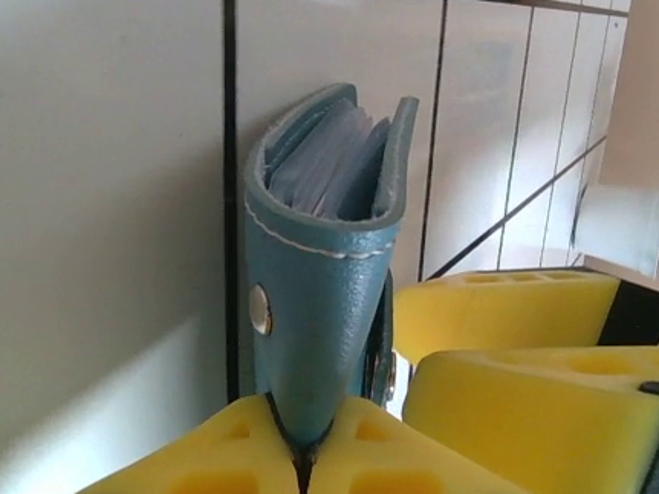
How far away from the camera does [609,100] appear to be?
1.651 feet

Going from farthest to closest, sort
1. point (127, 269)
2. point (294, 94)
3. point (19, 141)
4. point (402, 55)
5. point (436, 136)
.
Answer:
1. point (436, 136)
2. point (402, 55)
3. point (294, 94)
4. point (127, 269)
5. point (19, 141)

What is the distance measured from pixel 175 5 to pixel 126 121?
0.021 metres

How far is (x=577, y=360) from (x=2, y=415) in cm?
9.0

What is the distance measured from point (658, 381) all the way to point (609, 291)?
0.082 m

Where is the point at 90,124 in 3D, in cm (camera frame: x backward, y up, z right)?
(-8.6, 1.8, -3.5)

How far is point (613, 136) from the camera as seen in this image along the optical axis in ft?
1.889

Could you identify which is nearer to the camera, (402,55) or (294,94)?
(294,94)

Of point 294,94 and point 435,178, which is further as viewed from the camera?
point 435,178

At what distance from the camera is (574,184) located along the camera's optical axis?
44.0cm

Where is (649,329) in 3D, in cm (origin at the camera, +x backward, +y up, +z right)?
(-17.0, -2.2, 8.7)

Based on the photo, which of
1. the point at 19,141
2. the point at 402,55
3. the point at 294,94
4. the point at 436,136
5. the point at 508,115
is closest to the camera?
the point at 19,141

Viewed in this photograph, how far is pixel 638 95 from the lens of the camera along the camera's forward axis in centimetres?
55.7

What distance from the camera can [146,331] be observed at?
0.106 meters

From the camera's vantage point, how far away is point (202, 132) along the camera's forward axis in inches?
4.18

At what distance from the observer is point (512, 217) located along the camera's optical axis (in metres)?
0.309

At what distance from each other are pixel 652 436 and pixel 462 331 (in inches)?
3.31

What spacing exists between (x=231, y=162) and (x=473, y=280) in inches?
3.57

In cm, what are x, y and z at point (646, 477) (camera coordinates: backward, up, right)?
(-8.6, -3.1, 4.3)

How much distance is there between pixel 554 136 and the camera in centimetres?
35.3

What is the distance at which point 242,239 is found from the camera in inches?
4.86

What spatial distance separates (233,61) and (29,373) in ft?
0.206

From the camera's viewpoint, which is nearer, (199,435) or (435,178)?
(199,435)
